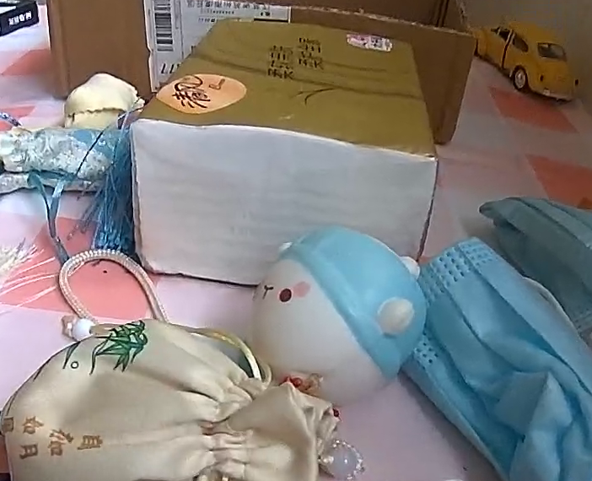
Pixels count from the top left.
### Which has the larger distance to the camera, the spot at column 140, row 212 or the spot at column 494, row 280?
the spot at column 140, row 212

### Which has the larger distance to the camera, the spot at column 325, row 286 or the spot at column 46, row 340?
the spot at column 46, row 340

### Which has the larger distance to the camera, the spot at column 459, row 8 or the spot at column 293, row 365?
the spot at column 459, row 8

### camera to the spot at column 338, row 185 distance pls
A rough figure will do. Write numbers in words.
nineteen centimetres

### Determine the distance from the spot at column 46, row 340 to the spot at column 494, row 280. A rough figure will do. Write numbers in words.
fourteen centimetres

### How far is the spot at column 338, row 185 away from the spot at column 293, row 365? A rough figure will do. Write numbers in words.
six centimetres

